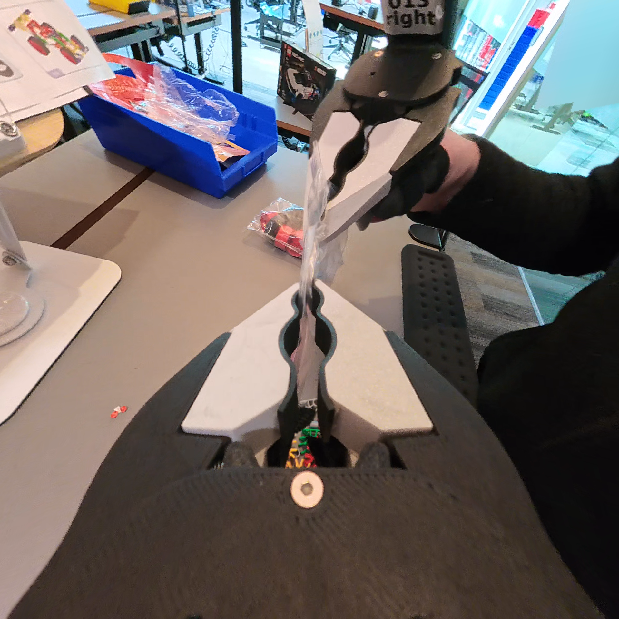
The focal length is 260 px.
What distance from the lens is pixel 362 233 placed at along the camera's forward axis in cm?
51.2

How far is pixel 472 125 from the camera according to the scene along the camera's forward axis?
4163mm

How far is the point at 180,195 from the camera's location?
1.557 feet

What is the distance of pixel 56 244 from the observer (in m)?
0.364

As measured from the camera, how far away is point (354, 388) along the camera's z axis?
7.4cm

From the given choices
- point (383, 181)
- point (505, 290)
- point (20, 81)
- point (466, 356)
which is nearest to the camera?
point (383, 181)

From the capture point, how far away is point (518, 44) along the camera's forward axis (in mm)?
3506

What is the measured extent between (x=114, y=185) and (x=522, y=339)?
677mm

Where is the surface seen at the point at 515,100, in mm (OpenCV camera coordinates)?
(2621, -2650, 3296)

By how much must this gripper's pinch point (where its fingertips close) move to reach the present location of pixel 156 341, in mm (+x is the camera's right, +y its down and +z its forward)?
(-185, 54, 162)

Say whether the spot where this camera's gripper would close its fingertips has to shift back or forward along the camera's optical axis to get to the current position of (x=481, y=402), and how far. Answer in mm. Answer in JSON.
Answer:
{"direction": "forward", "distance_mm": 175}

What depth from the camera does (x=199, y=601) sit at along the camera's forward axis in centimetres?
3.8

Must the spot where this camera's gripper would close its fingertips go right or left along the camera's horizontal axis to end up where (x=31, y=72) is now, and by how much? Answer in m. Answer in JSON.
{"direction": "left", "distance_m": 0.257}

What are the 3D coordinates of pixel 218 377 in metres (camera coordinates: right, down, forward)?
(-0.027, 0.020, 0.077)

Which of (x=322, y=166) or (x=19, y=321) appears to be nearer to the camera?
(x=322, y=166)

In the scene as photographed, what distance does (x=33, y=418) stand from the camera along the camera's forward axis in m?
0.248

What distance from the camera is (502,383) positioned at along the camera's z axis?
1.018 ft

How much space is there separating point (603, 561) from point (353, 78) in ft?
1.258

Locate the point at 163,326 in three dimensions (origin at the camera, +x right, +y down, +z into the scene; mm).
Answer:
(-183, 21, 326)

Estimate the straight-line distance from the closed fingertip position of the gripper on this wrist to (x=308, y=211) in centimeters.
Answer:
4.7

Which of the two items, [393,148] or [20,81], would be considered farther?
[20,81]

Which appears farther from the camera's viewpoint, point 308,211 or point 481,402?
point 481,402

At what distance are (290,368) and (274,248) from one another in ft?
1.269

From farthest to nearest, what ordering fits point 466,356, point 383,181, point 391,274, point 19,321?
point 391,274 > point 466,356 > point 19,321 > point 383,181

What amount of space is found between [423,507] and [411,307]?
0.384 metres

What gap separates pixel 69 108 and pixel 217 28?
1.799m

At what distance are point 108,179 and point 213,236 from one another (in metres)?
0.226
